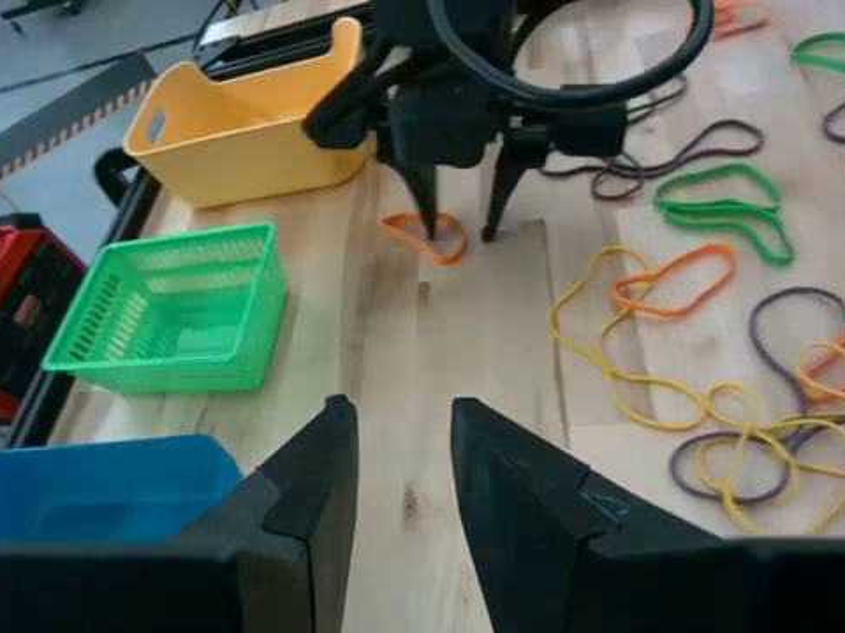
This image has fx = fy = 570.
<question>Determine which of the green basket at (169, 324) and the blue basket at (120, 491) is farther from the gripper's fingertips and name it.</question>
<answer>green basket</answer>
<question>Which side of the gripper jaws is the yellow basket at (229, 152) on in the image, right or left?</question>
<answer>left</answer>
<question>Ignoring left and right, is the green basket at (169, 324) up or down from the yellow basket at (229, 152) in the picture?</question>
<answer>down</answer>
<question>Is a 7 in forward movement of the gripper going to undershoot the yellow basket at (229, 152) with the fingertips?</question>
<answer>Yes.</answer>
